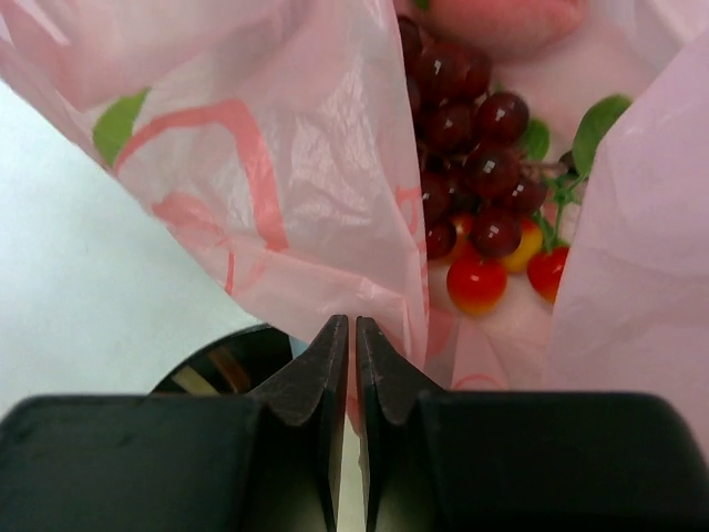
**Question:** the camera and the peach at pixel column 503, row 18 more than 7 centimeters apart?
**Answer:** yes

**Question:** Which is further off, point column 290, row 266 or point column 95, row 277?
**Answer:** point column 95, row 277

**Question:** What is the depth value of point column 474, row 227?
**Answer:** 17 centimeters

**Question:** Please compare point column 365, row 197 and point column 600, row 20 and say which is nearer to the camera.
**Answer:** point column 365, row 197

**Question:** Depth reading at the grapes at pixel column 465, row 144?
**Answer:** 17 centimeters

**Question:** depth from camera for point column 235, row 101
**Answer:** 16 centimeters

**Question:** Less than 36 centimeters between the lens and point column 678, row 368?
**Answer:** yes

